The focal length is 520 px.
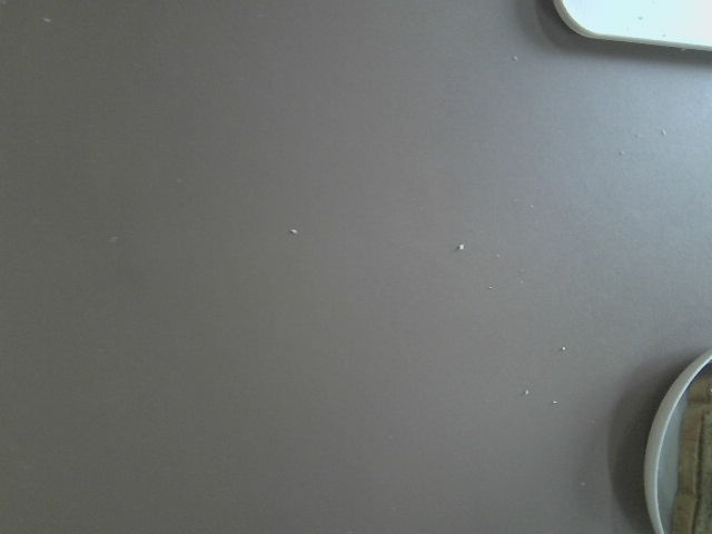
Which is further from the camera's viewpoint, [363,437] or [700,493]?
[700,493]

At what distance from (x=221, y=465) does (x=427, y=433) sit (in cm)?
13.1

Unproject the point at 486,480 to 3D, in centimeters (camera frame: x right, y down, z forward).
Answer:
(8.9, 14.3, 35.2)

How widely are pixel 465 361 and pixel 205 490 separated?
0.590ft

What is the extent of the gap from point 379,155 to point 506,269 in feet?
0.39

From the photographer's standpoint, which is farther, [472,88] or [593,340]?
[593,340]

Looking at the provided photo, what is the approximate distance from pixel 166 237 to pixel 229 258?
0.120ft

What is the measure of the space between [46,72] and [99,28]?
0.122 ft

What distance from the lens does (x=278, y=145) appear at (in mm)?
308

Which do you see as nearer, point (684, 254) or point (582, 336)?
point (582, 336)

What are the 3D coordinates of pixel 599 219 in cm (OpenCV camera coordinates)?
(17.6, -3.7, 37.6)

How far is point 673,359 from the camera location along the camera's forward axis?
397 millimetres

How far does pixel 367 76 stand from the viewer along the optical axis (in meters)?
0.32

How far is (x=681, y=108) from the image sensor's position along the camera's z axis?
1.304 feet

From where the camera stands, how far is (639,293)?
0.39 m

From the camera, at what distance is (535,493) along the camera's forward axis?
0.36m

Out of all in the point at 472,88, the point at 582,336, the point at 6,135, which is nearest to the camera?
the point at 6,135

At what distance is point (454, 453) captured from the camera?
1.132ft

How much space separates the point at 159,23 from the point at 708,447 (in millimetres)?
461

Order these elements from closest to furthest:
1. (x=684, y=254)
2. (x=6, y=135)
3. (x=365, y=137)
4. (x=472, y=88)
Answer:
(x=6, y=135) < (x=365, y=137) < (x=472, y=88) < (x=684, y=254)

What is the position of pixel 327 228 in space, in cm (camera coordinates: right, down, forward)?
(-1.8, -2.5, 31.8)

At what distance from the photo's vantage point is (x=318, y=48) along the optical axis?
0.32 m

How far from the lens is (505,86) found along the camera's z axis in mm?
352
